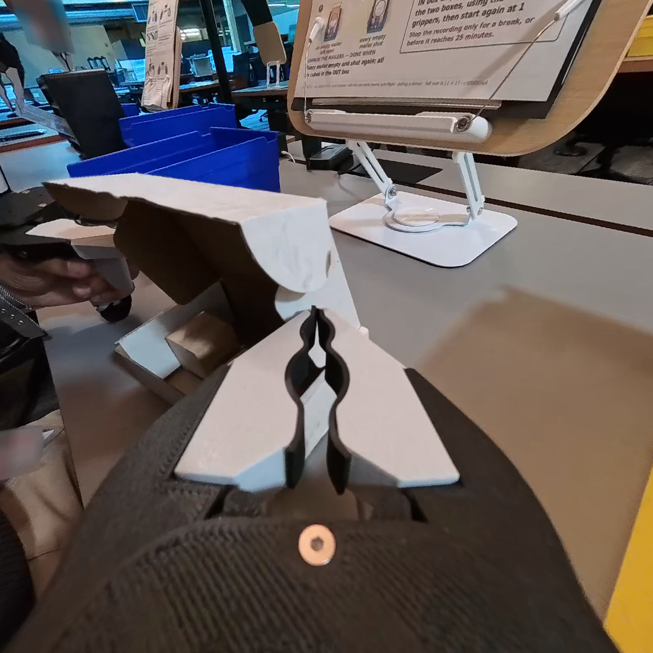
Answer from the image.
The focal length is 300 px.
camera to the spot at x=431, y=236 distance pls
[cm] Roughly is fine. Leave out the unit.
41
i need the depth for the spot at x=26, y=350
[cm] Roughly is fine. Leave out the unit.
124
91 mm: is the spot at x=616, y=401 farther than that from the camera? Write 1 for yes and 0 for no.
1
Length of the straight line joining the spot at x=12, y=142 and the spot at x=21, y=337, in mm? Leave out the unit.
899
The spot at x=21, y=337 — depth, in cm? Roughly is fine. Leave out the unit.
126
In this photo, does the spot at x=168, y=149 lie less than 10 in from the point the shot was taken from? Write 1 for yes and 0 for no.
0
